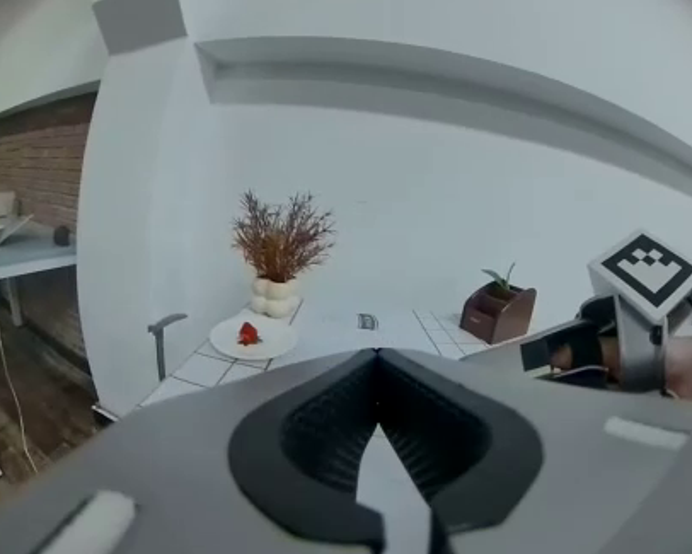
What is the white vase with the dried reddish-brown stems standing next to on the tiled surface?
The vase is standing next to a white plate with a small red item on it.
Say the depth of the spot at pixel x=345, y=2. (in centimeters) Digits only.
45.5
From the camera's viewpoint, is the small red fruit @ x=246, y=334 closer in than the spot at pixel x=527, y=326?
Yes
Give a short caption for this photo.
Gripper view of a white tiled tabletop
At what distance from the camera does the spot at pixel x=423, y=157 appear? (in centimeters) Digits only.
67.9
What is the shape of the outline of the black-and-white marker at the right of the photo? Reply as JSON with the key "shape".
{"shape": "square"}
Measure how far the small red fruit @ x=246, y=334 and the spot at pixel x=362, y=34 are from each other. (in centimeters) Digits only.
73.9
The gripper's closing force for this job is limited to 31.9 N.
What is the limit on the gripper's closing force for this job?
The gripper's closing force is limited to 31.9 N.
